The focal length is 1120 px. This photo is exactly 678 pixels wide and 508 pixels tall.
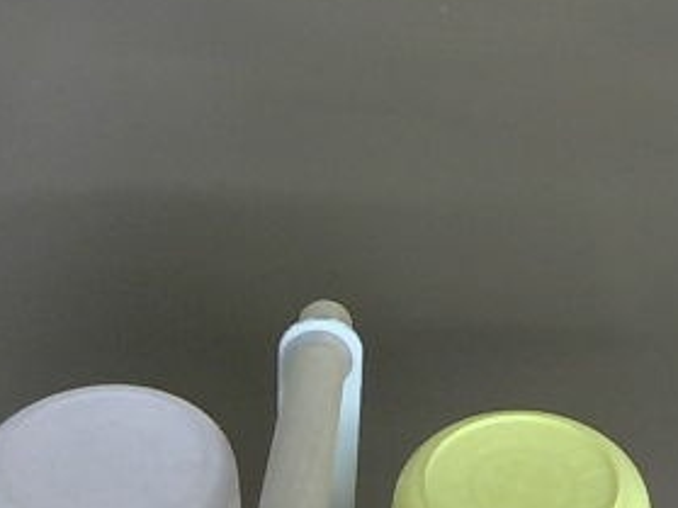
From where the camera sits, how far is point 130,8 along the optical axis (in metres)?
1.033

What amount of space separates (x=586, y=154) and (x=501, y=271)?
183 millimetres

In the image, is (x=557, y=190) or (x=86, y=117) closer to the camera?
(x=557, y=190)

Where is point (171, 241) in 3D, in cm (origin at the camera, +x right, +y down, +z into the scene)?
(-9.5, -0.8, 66.5)

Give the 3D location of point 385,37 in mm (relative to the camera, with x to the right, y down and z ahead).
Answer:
(40, -191, 985)

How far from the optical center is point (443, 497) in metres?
0.253

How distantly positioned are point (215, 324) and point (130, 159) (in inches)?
8.10

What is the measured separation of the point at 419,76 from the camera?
904mm

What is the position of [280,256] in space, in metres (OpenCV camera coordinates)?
(-0.033, 0.001, 0.654)

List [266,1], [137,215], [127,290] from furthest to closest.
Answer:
[266,1], [137,215], [127,290]

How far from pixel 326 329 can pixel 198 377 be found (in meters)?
0.290

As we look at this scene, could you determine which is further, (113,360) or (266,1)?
(266,1)

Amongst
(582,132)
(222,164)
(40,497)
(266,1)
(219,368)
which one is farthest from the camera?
(266,1)

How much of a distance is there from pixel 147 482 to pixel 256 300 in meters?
0.359

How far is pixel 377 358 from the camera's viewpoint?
568 mm

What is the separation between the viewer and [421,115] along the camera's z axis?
0.834 meters

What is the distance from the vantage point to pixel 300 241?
667 millimetres

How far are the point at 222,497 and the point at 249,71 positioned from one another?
674mm

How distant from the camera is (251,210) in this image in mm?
702

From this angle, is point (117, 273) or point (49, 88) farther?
point (49, 88)

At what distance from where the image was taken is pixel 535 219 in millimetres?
697

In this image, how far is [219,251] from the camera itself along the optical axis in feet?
2.159
